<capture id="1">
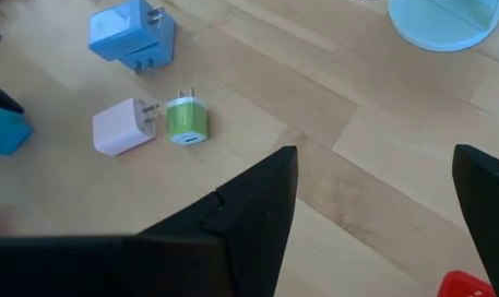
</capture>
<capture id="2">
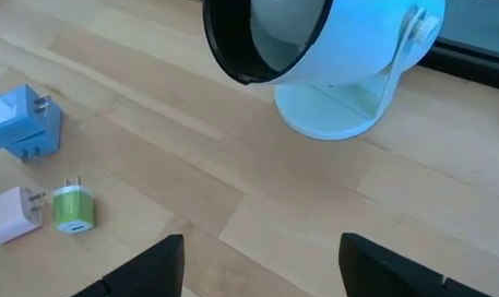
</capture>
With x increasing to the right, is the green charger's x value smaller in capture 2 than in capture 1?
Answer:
yes
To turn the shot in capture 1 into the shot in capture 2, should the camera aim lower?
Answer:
no
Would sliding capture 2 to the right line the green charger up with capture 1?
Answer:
yes
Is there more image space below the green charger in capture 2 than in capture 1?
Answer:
no
